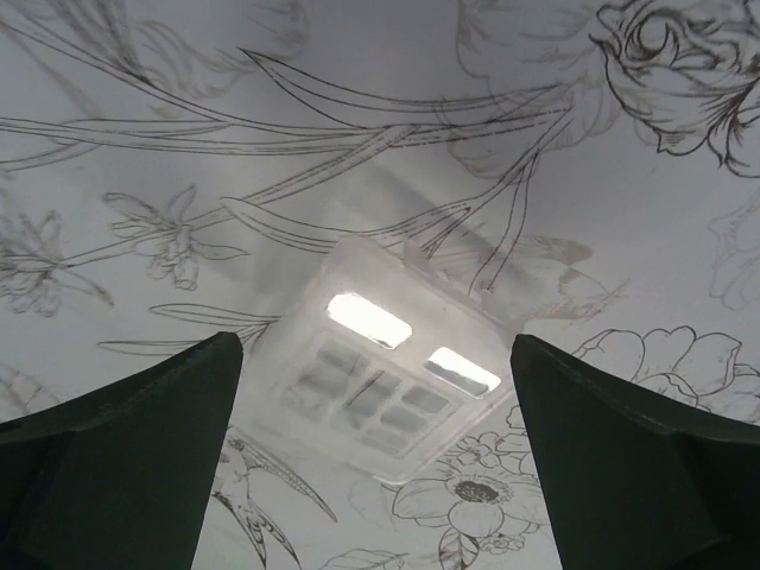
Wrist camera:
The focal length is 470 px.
(1) I need the approach-axis distance from the fingertips to the flower-printed white table cover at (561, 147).
Solution: ~4.1 centimeters
(2) Estimate how far the flower-printed white table cover sits to the left or right of the gripper tips.
Solution: Right 6.1 centimeters
